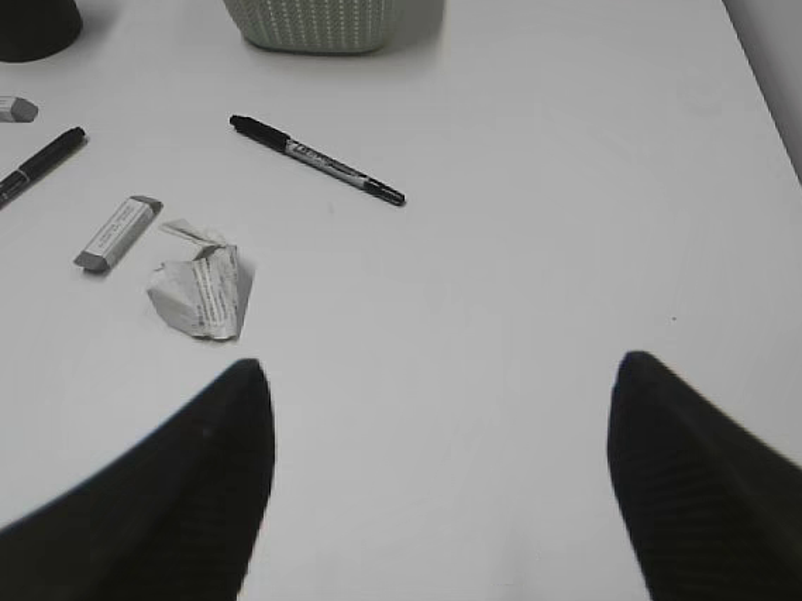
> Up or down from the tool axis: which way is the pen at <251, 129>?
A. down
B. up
A
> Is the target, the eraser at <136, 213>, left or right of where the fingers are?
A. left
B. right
A
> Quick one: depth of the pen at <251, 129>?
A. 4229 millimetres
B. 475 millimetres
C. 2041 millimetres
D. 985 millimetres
B
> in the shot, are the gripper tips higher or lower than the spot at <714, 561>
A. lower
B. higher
B
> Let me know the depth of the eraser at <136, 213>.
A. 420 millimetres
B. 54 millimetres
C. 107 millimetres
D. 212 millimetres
A
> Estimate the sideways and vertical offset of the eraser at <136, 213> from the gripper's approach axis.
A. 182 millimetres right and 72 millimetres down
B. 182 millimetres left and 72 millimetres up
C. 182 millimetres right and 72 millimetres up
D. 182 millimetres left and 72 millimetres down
D
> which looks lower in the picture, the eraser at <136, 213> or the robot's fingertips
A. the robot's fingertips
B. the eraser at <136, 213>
A
